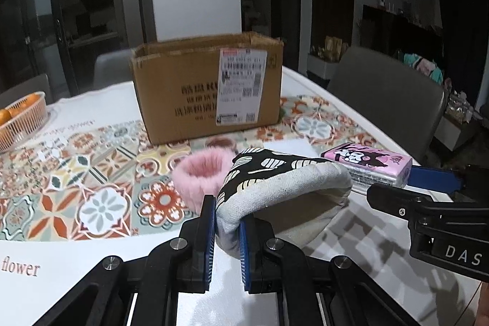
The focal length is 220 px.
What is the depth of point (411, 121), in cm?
33.8
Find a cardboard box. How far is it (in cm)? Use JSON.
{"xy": [181, 86], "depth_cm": 31.1}
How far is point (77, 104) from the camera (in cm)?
56.8
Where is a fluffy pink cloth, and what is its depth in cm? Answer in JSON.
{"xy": [205, 170], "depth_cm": 25.3}
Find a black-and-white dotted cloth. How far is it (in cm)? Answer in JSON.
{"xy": [295, 192], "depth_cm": 9.8}
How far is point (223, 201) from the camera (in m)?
0.107
